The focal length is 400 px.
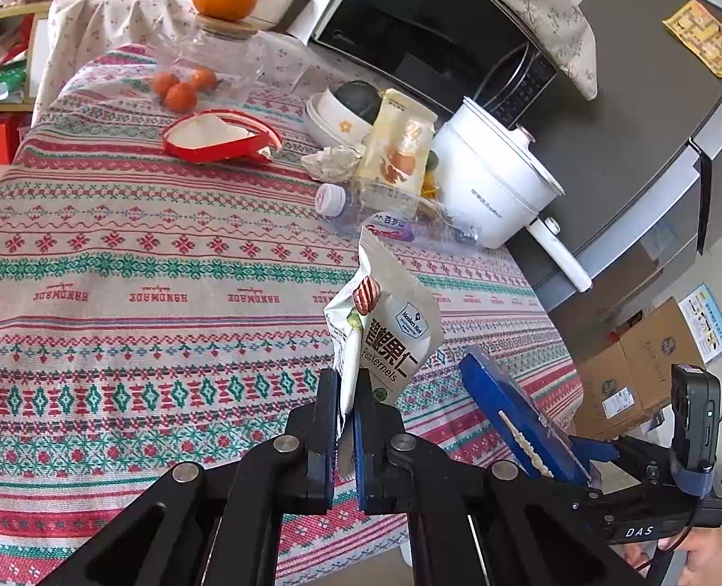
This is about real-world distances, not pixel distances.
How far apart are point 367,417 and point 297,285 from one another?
0.642ft

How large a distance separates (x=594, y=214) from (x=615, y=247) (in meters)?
0.093

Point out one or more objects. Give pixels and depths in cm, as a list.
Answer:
- patterned tablecloth [116, 267]: 17.8 cm

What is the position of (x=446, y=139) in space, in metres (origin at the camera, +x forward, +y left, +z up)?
(0.473, -0.138, 0.246)

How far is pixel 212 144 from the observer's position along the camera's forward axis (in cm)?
30.6

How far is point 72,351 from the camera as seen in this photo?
0.133 m

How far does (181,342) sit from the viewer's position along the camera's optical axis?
18.2cm

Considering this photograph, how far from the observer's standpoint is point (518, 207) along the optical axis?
457 millimetres

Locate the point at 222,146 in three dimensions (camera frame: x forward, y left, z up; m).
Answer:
(0.257, 0.124, 0.134)

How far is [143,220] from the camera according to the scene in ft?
0.697

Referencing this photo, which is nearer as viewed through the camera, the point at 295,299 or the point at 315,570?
the point at 315,570

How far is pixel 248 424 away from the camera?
0.585 feet

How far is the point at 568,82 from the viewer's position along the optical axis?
61.5 cm

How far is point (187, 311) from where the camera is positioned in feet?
0.642

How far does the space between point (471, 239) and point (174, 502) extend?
0.473 meters

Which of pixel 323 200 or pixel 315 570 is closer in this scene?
pixel 315 570

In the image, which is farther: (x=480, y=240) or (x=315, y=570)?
(x=480, y=240)

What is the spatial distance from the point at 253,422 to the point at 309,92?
54.2cm
